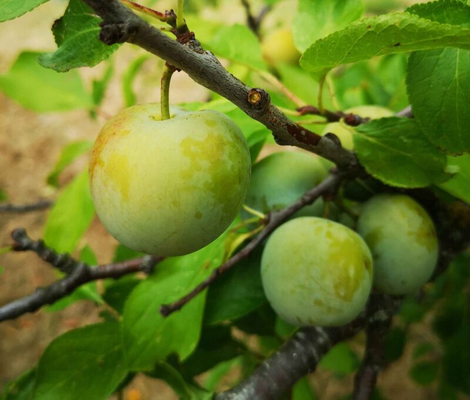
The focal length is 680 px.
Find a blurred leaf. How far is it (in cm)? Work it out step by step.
Location: (167, 290)
Endpoints: (131, 367), (225, 234)
Size in pixels = √((225 - 131)² + (367 - 234)²) = 163 px
Physical size ≈ 6.3 cm
Depth = focal length × physical size / size in pixels = 680 × 6.3 / 163 = 26.3 cm
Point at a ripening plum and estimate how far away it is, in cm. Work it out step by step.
Location: (168, 177)
Endpoints: (91, 190), (249, 164)
Size in pixels = √((249 - 91)² + (190 - 164)²) = 160 px
Physical size ≈ 4.3 cm
Depth = focal length × physical size / size in pixels = 680 × 4.3 / 160 = 18.3 cm
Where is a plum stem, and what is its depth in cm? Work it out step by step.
Location: (165, 91)
Endpoints: (163, 120), (167, 63)
Size in pixels = √((167 - 163)² + (120 - 63)²) = 57 px
Physical size ≈ 1.6 cm
Depth = focal length × physical size / size in pixels = 680 × 1.6 / 57 = 19.1 cm
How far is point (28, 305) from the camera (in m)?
0.267
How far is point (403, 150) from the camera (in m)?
0.241
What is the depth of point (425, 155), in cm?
23.6
